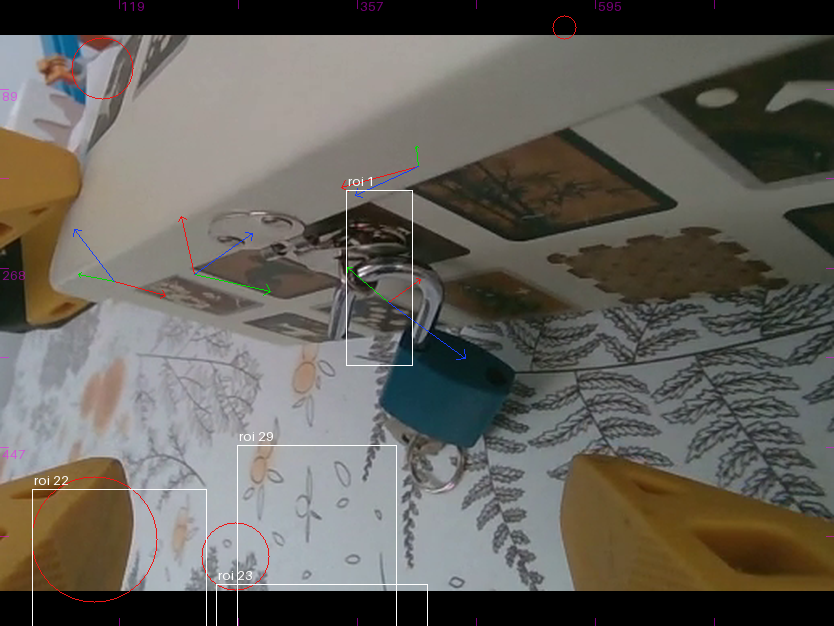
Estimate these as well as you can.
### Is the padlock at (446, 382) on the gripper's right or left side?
right

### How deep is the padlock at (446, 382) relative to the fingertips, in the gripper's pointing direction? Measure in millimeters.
35

